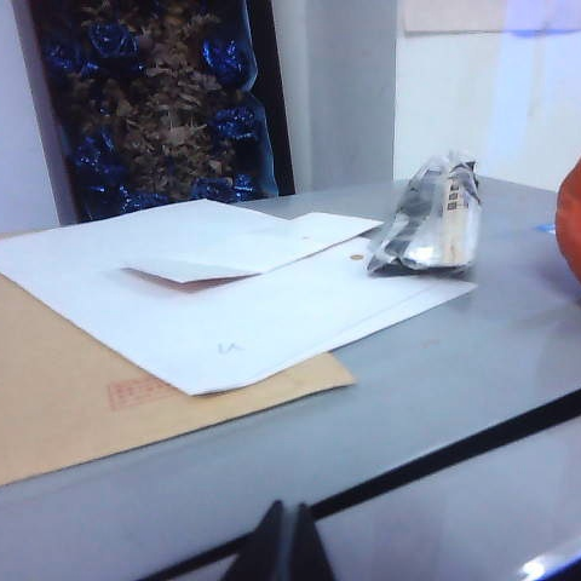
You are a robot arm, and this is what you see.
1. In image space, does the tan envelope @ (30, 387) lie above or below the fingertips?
above
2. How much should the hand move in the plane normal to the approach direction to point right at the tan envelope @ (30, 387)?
left by 8.3 centimeters, then down by 2.4 centimeters
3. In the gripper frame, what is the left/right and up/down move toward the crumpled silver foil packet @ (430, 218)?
right by 5.5 centimeters, then down by 3.3 centimeters
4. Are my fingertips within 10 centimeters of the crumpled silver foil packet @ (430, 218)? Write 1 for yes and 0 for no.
0
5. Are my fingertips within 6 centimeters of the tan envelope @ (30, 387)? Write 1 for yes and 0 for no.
0
